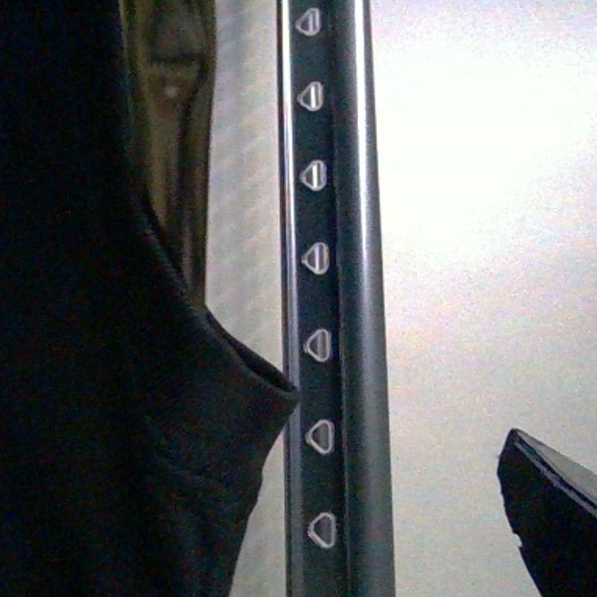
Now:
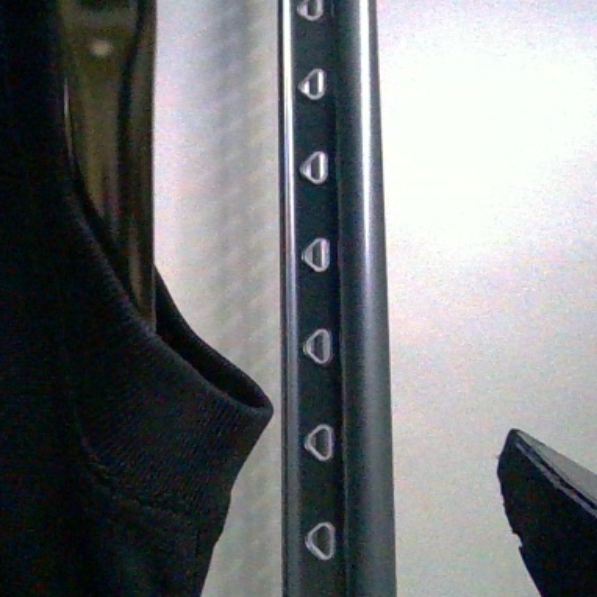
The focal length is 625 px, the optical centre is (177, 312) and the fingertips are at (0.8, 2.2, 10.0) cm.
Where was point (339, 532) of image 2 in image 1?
[340, 522]
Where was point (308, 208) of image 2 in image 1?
[308, 214]
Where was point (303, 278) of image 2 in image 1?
[304, 281]
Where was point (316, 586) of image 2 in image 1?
[318, 573]
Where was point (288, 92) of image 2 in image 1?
[287, 105]
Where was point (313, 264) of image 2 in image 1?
[313, 268]
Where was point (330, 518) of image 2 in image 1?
[331, 508]
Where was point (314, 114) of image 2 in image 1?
[313, 125]
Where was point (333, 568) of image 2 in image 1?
[334, 556]
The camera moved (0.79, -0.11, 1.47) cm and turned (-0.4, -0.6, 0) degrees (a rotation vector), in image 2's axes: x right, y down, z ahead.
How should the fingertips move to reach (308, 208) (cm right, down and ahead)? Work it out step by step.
In image 1: (308, 214)
Lens distortion: small
With the camera's turn undone = (308, 214) rotated by (0.4, 0.6, 0) degrees = (315, 209)
Disparity in x = 315 - 308 = 7 px, too small to triangulate
Estimated depth: about 30.5 cm
Right of the camera = (x - centre x) * depth / focal length = (308 - 177) * 30.5 / 625 = 6.4 cm
Down from the camera = (y - centre y) * depth / focal length = (208 - 312) * 30.5 / 625 = -5.1 cm
Offset = (right, down, depth) - fingertips = (6.4, -5.1, 30.5) - (0.8, 2.2, 10.0) = (5.6, -7.3, 20.5) cm
Between the fingers? no
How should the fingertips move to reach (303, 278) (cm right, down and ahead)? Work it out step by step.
In image 1: (304, 281)
Lens distortion: small
With the camera's turn undone = (304, 281) rotated by (0.4, 0.6, 0) degrees = (311, 277)
Disparity in x = 311 - 303 = 8 px, too small to triangulate
Estimated depth: about 27.9 cm
Right of the camera = (x - centre x) * depth / focal length = (303 - 177) * 27.9 / 625 = 5.6 cm
Down from the camera = (y - centre y) * depth / focal length = (278 - 312) * 27.9 / 625 = -1.5 cm
Offset = (right, down, depth) - fingertips = (5.6, -1.5, 27.9) - (0.8, 2.2, 10.0) = (4.8, -3.7, 17.9) cm
Between the fingers? no
